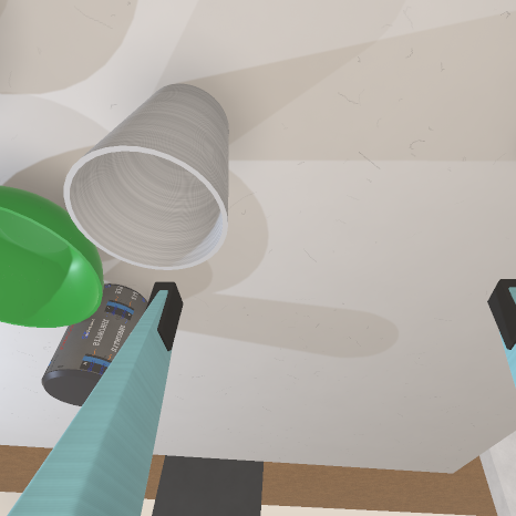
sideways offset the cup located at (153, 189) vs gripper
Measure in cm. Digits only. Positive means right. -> -11.7
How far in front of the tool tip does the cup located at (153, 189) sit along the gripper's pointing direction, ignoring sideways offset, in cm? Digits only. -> 15.1
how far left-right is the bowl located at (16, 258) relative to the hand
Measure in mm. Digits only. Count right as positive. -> -293
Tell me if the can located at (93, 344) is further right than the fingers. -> No
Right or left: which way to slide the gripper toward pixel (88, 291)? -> left
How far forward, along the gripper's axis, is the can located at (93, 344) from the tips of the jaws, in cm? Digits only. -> 11.7
